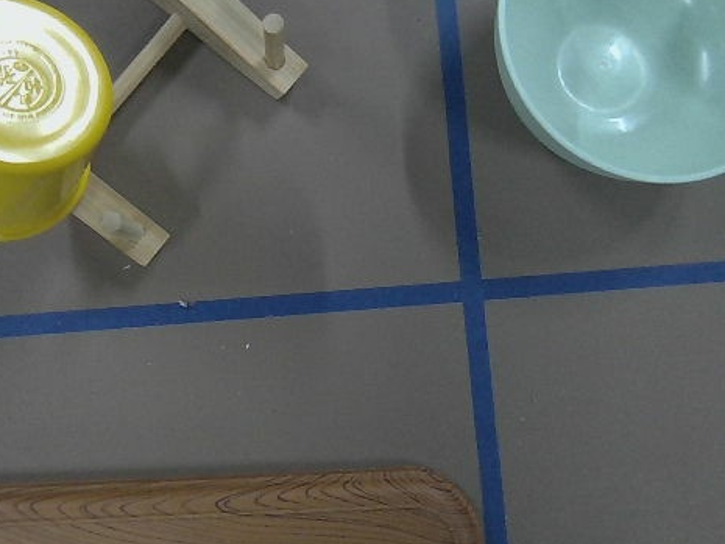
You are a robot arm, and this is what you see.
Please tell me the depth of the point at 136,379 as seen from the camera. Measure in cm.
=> 33.4
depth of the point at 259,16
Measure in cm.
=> 34.5
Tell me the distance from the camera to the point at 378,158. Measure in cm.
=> 34.9
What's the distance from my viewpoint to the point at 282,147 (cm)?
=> 34.5
